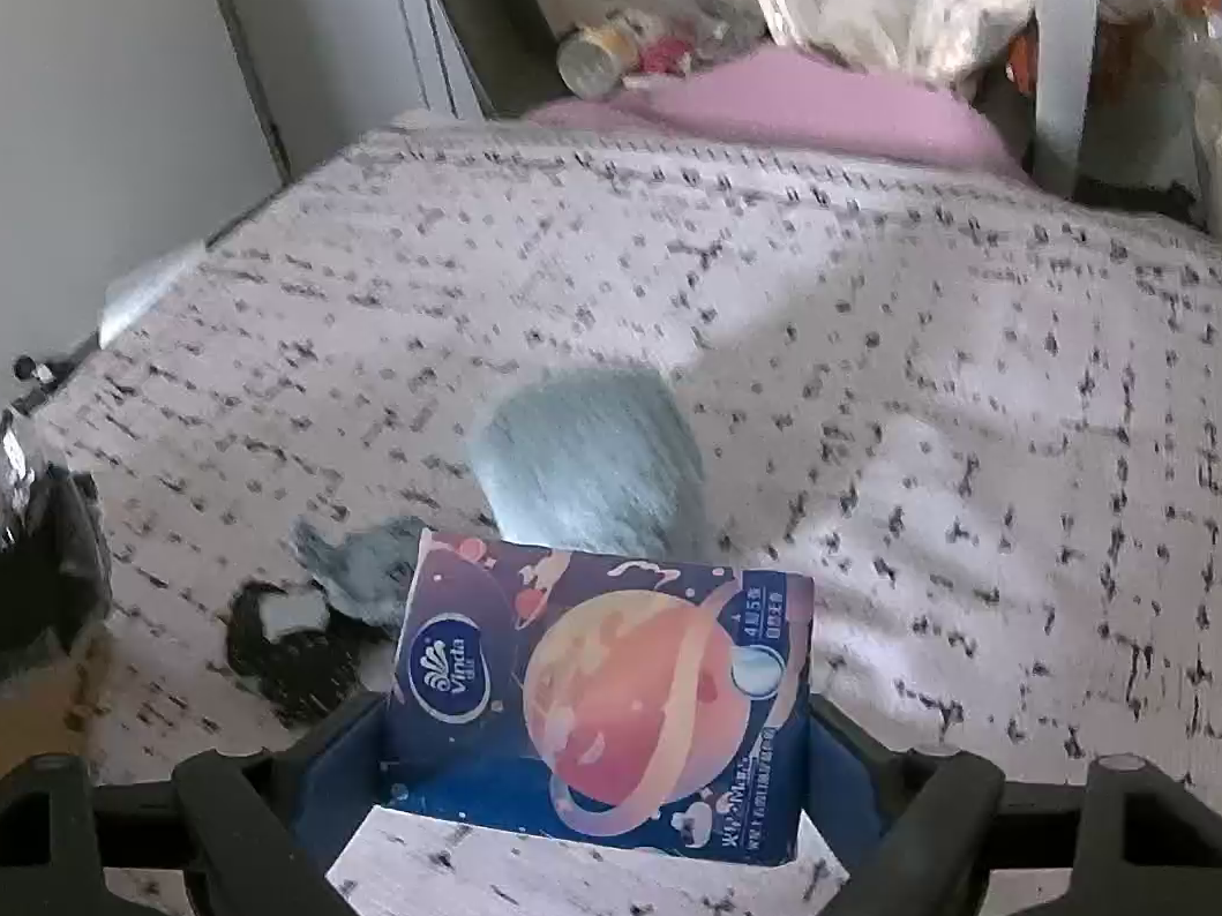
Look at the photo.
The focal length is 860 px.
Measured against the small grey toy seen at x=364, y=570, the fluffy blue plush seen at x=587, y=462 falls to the right in the image.
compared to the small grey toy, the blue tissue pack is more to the right in this shot.
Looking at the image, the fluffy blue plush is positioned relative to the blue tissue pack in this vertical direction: up.
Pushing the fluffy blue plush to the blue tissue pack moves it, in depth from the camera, closer
